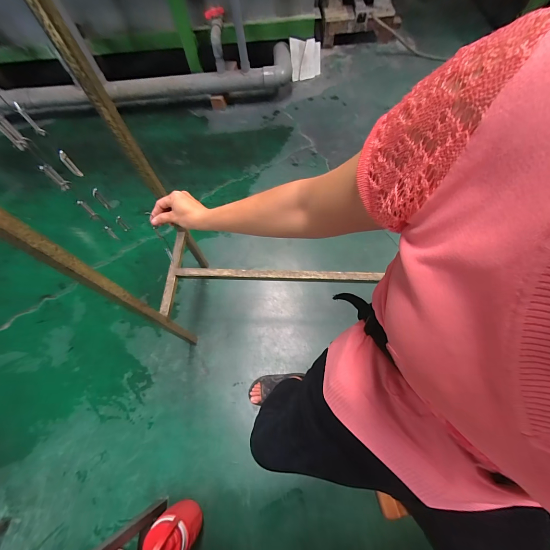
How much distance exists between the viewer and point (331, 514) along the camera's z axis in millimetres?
924

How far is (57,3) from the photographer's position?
1516 mm

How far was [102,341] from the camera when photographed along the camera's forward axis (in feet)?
4.000

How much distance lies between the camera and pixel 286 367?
1121 mm

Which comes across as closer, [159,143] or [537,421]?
[537,421]

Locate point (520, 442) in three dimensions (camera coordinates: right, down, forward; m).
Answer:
(0.154, 0.105, 0.170)

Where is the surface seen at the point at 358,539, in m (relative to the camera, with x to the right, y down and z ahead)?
(0.266, 0.854, 0.872)

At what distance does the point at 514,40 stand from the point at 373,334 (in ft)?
0.980

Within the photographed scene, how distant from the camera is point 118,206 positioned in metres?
1.526

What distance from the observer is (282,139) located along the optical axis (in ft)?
5.938

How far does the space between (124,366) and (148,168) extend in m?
0.858

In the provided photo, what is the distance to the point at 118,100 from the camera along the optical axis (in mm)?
1831

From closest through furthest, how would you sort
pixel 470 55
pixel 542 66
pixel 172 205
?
pixel 542 66 < pixel 470 55 < pixel 172 205

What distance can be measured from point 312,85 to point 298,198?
200.6 centimetres

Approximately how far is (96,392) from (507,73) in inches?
56.37

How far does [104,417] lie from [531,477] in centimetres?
131.9

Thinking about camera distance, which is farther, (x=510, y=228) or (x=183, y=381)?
(x=183, y=381)

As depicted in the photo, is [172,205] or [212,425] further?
[212,425]

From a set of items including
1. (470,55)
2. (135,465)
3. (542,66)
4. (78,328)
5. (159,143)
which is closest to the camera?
(542,66)

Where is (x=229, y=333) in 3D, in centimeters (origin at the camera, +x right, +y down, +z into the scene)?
(-20.2, 25.8, 118.3)

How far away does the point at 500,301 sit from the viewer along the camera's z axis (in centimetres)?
15.3

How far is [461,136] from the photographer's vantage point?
0.147m

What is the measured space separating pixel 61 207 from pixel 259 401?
4.961ft
